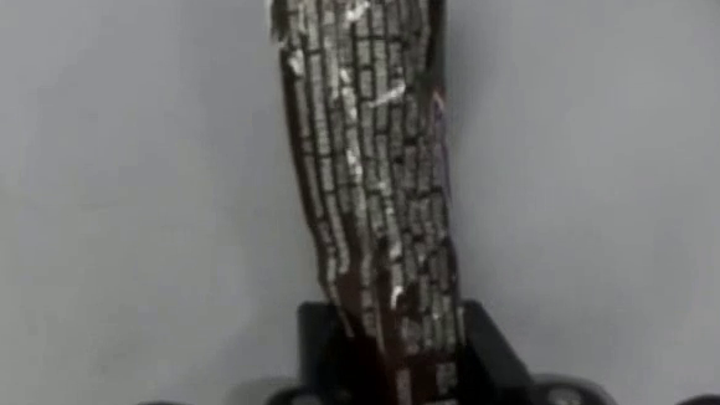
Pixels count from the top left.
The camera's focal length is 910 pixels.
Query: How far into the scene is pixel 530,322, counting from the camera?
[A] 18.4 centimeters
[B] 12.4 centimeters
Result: [A]
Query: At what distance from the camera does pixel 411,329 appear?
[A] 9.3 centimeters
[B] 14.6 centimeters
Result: [B]
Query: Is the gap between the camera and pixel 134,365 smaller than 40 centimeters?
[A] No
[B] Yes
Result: [B]
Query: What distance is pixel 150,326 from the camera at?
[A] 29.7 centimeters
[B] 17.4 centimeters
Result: [B]
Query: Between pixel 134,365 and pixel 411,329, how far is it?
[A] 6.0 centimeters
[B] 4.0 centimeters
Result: [A]
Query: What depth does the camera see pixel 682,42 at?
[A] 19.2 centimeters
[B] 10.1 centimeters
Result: [A]
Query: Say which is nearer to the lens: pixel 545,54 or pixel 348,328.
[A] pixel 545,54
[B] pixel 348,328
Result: [B]
